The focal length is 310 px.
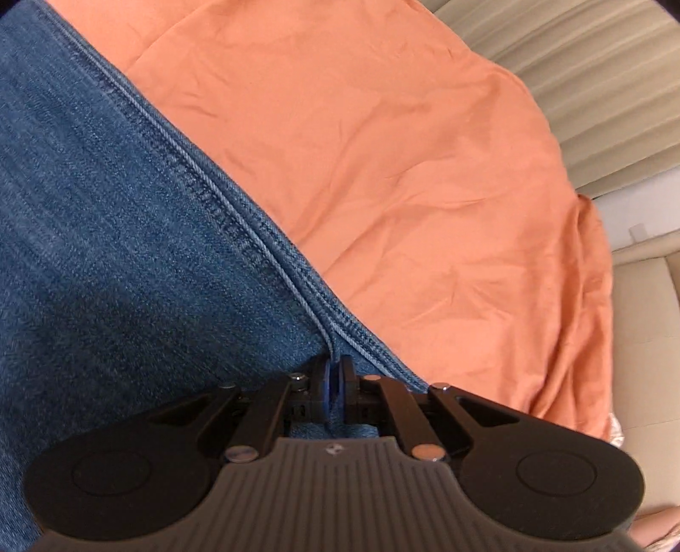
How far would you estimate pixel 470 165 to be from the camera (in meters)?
0.30

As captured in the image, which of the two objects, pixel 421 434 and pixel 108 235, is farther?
pixel 108 235

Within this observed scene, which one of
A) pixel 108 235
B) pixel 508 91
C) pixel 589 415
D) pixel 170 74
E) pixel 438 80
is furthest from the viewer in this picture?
pixel 508 91

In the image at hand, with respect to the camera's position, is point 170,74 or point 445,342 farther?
point 445,342

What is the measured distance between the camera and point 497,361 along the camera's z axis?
10.08 inches

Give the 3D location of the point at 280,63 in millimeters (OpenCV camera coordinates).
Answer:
(-40, -165, 190)

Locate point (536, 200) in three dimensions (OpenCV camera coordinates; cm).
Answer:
(29.3, -12.5, 38.1)

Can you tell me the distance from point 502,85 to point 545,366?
484mm

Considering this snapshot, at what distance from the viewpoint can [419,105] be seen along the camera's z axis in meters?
0.29

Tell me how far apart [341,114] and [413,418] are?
8.45 inches

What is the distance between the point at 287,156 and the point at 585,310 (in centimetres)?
43.3

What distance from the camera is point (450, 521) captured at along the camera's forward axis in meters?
0.04

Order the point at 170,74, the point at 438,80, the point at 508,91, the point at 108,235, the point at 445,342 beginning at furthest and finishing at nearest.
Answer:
1. the point at 508,91
2. the point at 438,80
3. the point at 445,342
4. the point at 170,74
5. the point at 108,235

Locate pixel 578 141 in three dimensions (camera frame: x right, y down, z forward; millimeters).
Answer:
(986, -587, 901)

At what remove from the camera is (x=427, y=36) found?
38.5cm

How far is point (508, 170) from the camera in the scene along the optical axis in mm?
350

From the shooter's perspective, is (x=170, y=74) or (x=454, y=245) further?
(x=454, y=245)

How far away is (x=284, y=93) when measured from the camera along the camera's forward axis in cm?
18.7

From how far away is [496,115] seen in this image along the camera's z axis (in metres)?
0.38

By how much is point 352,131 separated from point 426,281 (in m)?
0.12

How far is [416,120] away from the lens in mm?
273

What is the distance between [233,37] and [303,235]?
0.537ft

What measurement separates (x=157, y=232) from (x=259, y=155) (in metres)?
0.09
